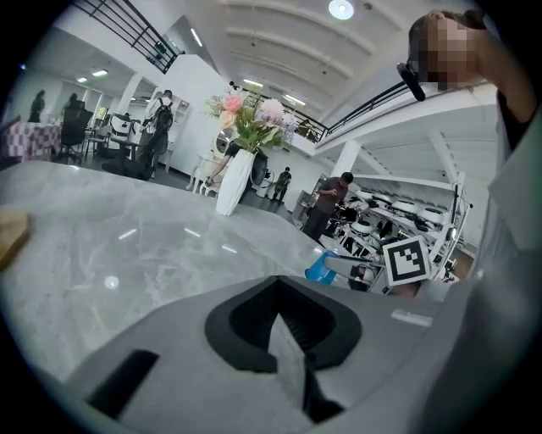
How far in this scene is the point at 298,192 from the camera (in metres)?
5.870

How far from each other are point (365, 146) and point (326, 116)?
4.076 meters

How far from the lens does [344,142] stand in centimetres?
250.2

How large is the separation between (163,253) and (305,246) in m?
0.434

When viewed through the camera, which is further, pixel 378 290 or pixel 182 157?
pixel 182 157

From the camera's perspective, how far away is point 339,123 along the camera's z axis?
3.590 m

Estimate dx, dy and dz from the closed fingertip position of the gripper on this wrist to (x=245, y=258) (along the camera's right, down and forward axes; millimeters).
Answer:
(-72, 41, 145)

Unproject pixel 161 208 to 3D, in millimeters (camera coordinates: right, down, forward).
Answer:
(-286, -14, 258)

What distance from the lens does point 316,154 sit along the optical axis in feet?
14.006

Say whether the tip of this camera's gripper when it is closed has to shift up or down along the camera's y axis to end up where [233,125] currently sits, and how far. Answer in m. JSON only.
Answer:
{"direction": "up", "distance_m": 0.245}

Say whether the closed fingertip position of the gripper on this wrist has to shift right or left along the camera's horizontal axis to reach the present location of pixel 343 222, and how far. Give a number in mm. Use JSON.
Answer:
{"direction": "right", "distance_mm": 979}

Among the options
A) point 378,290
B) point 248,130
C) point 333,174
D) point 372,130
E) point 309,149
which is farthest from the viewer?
point 309,149

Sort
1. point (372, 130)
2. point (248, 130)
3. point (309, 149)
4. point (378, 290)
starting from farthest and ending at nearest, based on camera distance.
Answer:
point (309, 149)
point (372, 130)
point (248, 130)
point (378, 290)

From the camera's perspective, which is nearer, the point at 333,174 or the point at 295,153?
the point at 333,174

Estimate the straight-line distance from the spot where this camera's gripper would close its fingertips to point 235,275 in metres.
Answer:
0.130

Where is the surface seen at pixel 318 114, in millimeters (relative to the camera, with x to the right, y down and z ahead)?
(2613, -6054, 6388)

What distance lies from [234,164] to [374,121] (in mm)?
2598

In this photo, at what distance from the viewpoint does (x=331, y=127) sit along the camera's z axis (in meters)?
4.101

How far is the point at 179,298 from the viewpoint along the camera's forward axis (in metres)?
0.117

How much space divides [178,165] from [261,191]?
3.244 m

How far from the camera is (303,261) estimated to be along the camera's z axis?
0.357 m

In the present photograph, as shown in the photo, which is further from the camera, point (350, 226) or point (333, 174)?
point (333, 174)

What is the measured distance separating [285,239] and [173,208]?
36.7cm

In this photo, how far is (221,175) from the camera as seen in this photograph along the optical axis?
8.165 feet

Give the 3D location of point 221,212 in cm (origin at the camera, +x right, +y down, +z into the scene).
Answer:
(-17.5, -0.5, 39.5)

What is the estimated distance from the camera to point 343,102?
12.117 feet

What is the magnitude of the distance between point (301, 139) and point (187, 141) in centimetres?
378.2
